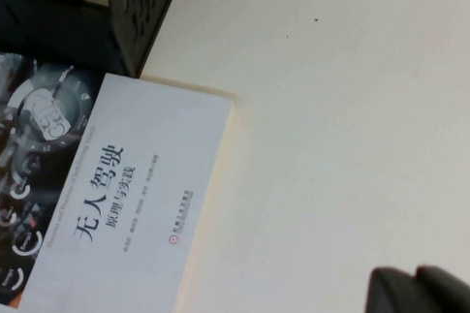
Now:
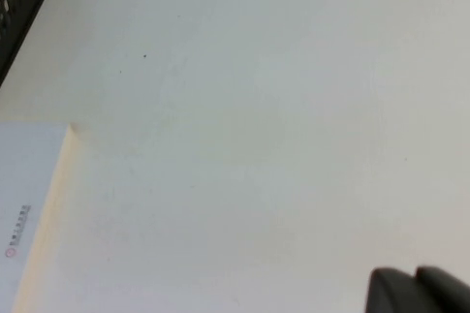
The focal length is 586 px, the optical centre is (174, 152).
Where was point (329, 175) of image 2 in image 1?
out of view
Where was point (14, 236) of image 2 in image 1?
[177, 223]
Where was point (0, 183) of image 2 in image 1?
[163, 158]
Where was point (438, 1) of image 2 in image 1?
out of view
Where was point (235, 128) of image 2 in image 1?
[411, 133]
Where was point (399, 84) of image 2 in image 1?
out of view
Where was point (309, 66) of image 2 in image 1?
out of view
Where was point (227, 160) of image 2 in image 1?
[398, 172]
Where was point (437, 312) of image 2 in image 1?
on the gripper
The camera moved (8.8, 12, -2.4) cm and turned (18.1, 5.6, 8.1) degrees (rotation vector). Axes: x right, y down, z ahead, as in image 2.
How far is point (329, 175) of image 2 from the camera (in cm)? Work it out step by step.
Match in image 1: out of view, so can't triangulate
Depth: about 41.4 cm
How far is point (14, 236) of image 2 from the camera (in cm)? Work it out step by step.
Match in image 1: (177, 223)
Lens distortion: small
With the camera's turn undone = (177, 223) rotated by (-18.1, -5.6, -8.1) degrees = (142, 429)
Disparity in y = 429 - 236 = 193 px
Pixels from centre = 429 - 152 = 277 px
Depth = (focal length * move down - pixels from centre * move ahead) / disparity = (586 * 12 - 277 * (-2.4)) / 193 = (7032 - (-664.8)) / 193 = 7696.8 / 193 = 39.9 cm
